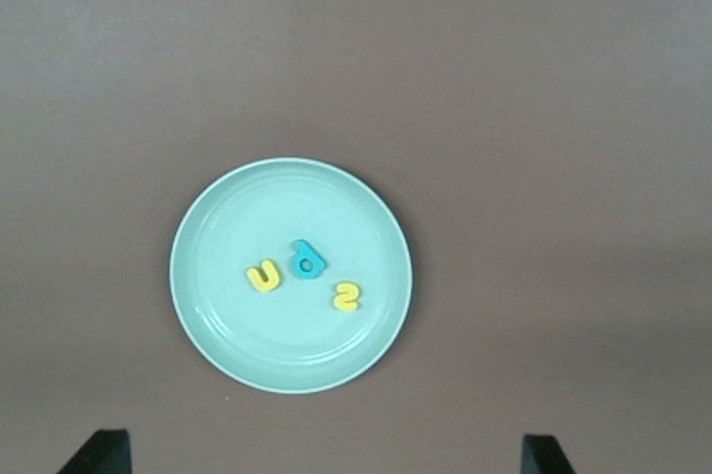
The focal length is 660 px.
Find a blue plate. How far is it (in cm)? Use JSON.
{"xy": [290, 337], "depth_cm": 57.1}
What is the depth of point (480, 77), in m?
0.542
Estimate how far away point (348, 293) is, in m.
0.559
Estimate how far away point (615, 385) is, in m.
0.576
